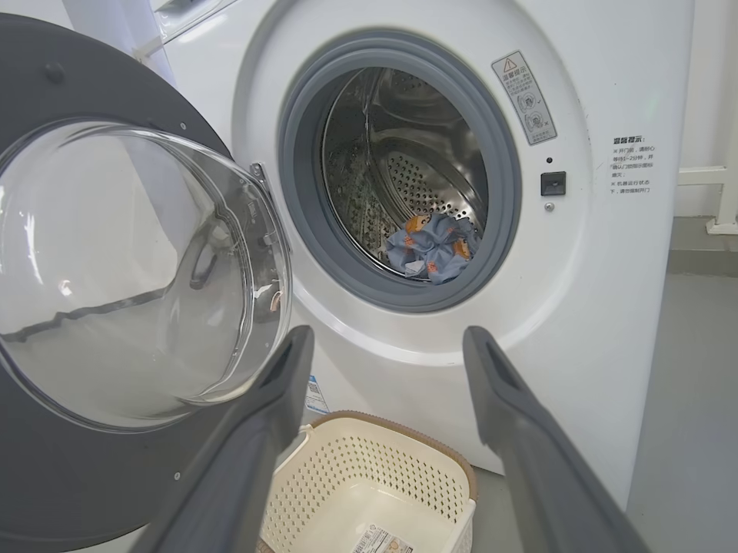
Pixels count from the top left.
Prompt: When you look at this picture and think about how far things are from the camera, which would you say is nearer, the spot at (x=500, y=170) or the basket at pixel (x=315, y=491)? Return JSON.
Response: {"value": "spot at (x=500, y=170)"}

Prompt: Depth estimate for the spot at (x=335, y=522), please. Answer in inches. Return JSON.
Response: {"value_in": 21.3}

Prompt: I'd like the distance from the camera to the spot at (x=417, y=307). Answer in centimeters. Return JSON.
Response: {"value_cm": 49.1}

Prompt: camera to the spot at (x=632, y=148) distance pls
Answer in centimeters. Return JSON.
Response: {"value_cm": 27.2}

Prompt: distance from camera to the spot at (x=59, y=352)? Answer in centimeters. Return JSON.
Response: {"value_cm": 25.9}

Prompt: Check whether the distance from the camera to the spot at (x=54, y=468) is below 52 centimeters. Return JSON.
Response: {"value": true}

